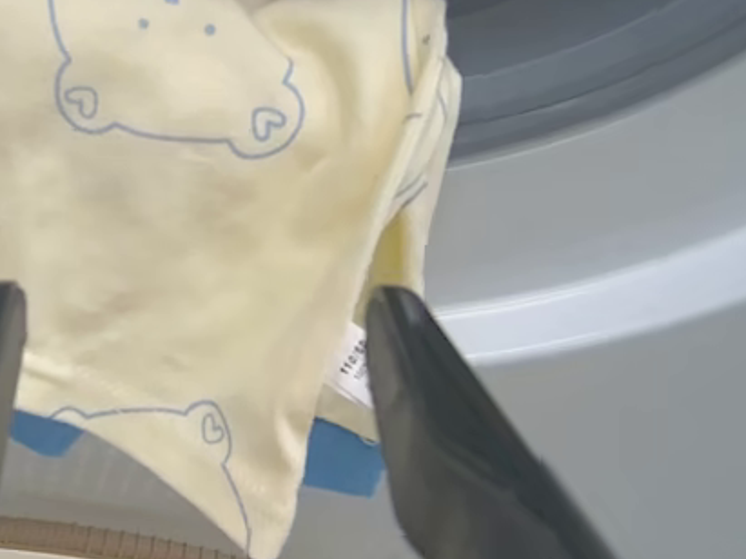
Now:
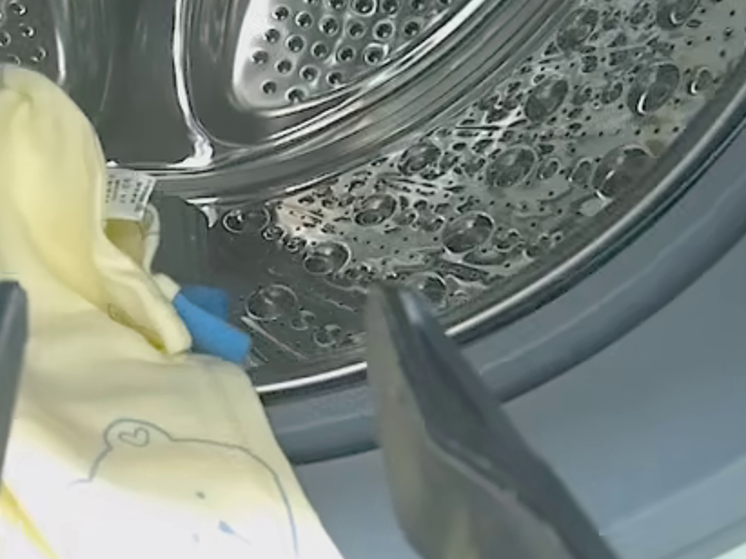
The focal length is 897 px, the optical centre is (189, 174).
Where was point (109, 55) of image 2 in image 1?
out of view
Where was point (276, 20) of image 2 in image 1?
out of view
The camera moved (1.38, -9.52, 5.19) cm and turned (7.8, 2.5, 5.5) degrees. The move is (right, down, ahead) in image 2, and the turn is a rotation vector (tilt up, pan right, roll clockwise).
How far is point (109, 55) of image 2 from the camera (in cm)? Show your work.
In image 1: out of view, so can't triangulate
Depth ≈ 51.9 cm
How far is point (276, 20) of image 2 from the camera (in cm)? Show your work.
In image 1: out of view, so can't triangulate
Depth ≈ 51.8 cm
